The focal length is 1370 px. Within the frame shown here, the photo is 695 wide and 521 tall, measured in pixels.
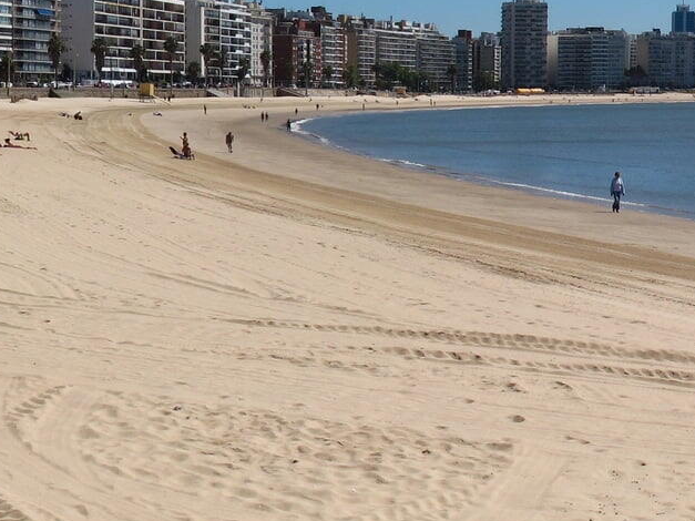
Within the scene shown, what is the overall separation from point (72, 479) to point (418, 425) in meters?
2.43

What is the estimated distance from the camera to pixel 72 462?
7.94 metres

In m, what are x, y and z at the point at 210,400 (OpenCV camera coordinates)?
(-0.93, 0.96, 9.64)

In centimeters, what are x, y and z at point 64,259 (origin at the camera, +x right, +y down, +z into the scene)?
(-349, -3, 1742)

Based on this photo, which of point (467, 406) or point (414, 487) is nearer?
point (414, 487)

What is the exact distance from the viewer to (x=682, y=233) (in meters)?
28.6

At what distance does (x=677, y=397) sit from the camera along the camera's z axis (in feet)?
34.0

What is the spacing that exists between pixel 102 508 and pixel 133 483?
46cm

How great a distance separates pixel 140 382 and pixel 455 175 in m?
38.6

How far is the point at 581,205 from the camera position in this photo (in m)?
35.9

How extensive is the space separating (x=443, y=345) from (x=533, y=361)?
99cm

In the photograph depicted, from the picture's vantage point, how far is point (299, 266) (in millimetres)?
17899

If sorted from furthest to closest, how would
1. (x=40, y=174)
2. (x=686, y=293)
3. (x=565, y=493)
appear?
(x=40, y=174)
(x=686, y=293)
(x=565, y=493)

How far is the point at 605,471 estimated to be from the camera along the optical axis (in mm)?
8021

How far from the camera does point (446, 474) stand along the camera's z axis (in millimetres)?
7814

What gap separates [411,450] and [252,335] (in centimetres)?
435

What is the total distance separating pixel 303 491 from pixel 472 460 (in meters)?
1.21

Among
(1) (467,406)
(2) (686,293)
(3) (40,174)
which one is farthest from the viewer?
(3) (40,174)

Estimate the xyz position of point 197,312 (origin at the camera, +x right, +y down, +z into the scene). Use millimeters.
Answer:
(-1457, 497, 13735)

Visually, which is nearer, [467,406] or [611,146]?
[467,406]

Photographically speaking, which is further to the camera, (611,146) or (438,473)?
(611,146)

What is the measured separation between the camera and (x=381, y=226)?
2645 centimetres

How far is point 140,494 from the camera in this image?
734 cm
